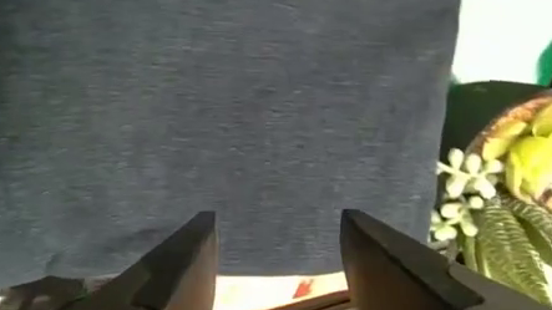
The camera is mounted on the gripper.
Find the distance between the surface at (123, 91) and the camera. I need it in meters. 0.147 meters.
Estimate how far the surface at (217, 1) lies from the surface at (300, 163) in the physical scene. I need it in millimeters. 80 millimeters.
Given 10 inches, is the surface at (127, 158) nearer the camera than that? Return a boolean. True
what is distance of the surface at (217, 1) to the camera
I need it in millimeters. 150 millimeters.
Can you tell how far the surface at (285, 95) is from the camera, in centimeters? 17.6 centimeters.
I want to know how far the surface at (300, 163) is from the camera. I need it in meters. 0.190 meters.
